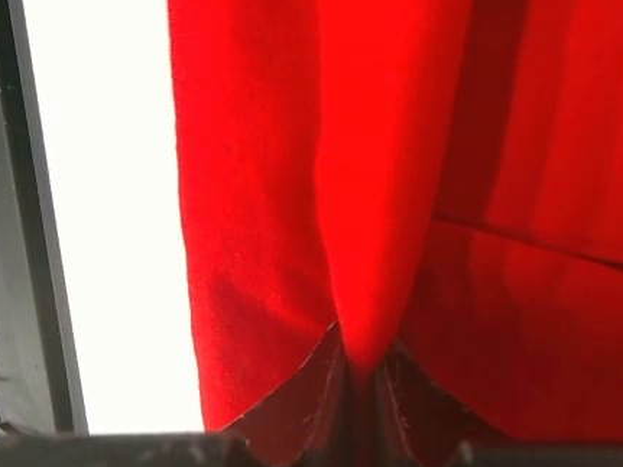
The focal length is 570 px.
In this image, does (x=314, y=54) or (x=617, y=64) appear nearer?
(x=617, y=64)

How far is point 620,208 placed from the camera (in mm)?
105

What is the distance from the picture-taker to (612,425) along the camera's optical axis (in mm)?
112

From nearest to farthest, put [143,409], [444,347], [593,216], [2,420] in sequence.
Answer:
1. [593,216]
2. [444,347]
3. [143,409]
4. [2,420]

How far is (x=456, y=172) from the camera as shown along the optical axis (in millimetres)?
126

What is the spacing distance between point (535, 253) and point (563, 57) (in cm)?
4.0

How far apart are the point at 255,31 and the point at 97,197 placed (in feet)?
0.445

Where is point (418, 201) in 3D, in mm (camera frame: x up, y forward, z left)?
(7, 127, -25)

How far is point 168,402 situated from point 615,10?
21.4 cm

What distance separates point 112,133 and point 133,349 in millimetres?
94

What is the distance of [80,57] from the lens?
23.6cm

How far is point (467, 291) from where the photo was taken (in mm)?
129

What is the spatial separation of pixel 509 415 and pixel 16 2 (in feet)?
0.899

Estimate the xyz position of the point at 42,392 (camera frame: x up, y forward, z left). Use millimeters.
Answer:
(-95, 337, 159)

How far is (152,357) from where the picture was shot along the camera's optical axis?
0.243 metres

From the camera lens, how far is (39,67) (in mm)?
261

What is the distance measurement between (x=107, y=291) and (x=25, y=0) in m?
0.131

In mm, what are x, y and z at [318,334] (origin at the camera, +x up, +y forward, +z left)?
(-28, 151, -2)

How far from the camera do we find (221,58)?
0.148 metres

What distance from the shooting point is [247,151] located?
0.492 feet

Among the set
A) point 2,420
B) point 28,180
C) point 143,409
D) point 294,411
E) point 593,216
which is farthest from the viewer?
point 2,420

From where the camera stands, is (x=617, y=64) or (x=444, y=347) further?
(x=444, y=347)

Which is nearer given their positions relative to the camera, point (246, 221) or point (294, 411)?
point (294, 411)
